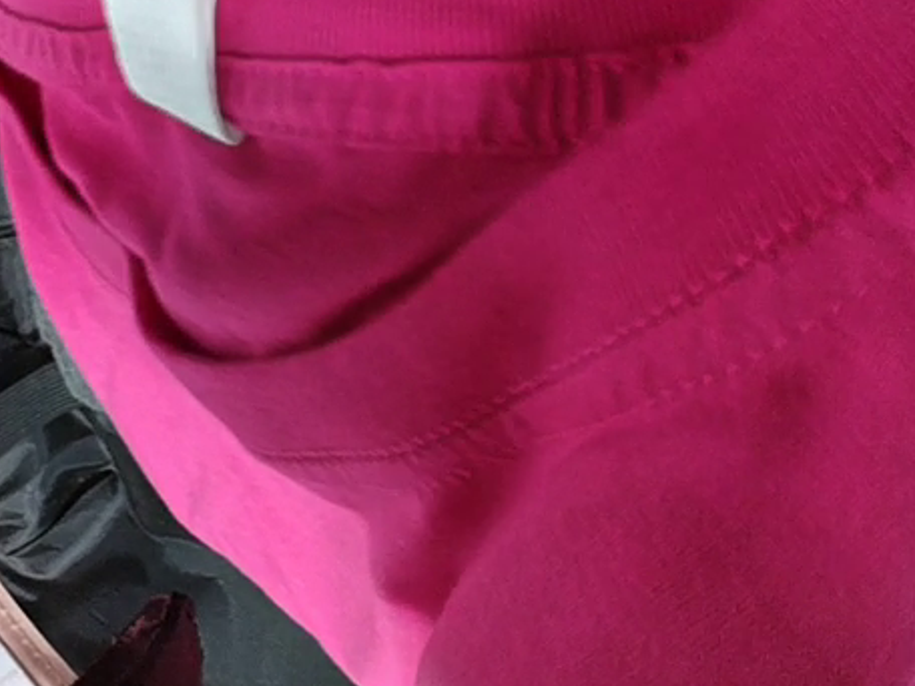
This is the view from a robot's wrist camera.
Q: Based on the wrist camera image, which vertical direction must the end effector shift to point directly at the pink shirt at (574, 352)?
(1) up
(2) down
1
Side of the pink shirt with respect to the end effector: left or right?
(1) left
(2) right
2
